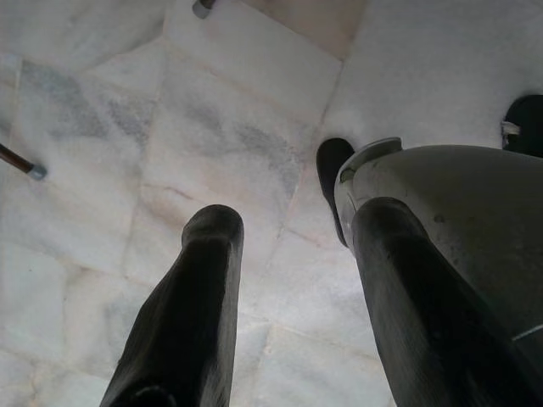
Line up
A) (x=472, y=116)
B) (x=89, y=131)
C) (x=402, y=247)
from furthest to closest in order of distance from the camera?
(x=89, y=131) > (x=472, y=116) > (x=402, y=247)

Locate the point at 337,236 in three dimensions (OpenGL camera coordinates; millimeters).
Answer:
(107, -59, -593)

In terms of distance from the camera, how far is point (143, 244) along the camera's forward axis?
0.63 metres

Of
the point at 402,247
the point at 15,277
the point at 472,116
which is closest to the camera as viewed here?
the point at 402,247

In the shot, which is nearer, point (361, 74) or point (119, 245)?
point (361, 74)

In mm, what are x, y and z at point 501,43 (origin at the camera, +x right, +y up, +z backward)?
(332, 232, -502)

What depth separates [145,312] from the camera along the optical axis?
66 mm

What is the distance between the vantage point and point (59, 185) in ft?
2.05

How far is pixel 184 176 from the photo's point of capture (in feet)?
1.96

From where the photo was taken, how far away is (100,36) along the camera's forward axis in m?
0.56

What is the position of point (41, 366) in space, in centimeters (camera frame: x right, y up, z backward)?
(-48.2, -34.0, -71.2)

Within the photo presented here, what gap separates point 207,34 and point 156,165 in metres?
0.23

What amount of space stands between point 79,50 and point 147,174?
0.23m

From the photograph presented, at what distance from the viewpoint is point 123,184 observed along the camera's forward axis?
61.1cm

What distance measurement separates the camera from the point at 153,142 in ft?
1.93

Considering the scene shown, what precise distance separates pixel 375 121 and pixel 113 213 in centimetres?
48.1

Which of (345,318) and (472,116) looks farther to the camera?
(345,318)

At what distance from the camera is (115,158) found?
0.60 meters

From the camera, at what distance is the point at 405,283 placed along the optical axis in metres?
0.07

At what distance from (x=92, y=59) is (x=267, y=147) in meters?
0.33

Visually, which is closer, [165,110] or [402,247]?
[402,247]

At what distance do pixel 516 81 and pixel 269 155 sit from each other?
386 millimetres

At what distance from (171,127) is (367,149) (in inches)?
14.55
